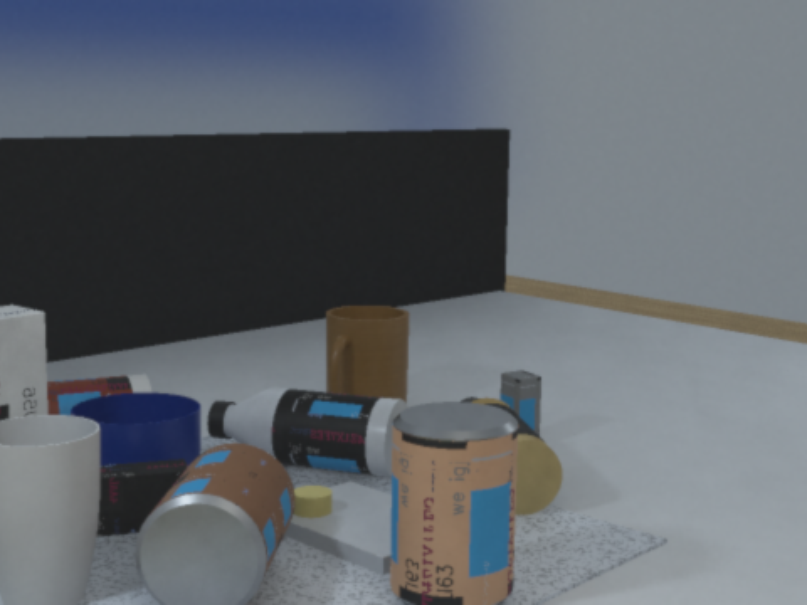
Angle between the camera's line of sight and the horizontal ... 10°
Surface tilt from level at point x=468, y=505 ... 90°
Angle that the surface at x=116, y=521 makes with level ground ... 90°
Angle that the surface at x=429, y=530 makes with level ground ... 90°
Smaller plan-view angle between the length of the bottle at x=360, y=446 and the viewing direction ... 71°
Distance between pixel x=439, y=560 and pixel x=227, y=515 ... 122 mm
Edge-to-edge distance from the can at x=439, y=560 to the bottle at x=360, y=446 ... 169 mm
